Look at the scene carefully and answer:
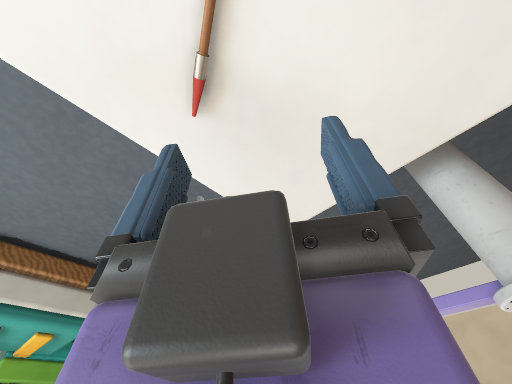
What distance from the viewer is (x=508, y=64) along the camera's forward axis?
331 millimetres

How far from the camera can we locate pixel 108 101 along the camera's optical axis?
0.346m

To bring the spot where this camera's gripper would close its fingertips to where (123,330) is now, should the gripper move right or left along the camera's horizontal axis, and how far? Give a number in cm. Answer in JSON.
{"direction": "left", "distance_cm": 3.1}

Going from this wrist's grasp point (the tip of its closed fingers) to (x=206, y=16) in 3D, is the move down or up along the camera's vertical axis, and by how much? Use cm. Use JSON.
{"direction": "up", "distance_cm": 17.9}

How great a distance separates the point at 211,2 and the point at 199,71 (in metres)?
0.076

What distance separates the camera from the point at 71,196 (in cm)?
150.5

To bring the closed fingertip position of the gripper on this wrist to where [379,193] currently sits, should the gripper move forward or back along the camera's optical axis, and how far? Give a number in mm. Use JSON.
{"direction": "back", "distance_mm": 66}

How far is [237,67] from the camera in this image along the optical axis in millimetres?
320

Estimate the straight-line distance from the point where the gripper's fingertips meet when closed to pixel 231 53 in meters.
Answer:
0.223

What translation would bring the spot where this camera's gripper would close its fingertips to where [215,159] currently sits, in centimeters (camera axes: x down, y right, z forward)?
(-3.2, -7.4, 27.4)

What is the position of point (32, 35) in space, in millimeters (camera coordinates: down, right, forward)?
(-199, -284, 285)

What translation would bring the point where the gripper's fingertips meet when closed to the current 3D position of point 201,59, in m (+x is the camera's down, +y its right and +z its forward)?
(-0.145, -0.068, 0.141)

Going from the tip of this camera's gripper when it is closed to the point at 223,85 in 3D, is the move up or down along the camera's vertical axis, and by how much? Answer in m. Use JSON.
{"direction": "up", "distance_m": 0.129}

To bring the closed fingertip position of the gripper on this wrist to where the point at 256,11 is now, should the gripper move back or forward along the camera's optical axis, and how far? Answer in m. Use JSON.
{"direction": "forward", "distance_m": 0.122}

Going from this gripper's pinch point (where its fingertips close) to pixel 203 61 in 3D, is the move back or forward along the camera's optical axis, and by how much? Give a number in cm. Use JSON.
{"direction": "forward", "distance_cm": 14.3}

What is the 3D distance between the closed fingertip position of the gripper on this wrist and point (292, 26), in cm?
23.2

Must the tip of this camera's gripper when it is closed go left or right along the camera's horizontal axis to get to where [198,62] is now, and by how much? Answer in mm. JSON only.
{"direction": "left", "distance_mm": 73}

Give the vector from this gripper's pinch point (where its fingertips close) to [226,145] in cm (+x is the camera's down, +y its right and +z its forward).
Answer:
(-5.5, -5.0, 25.4)
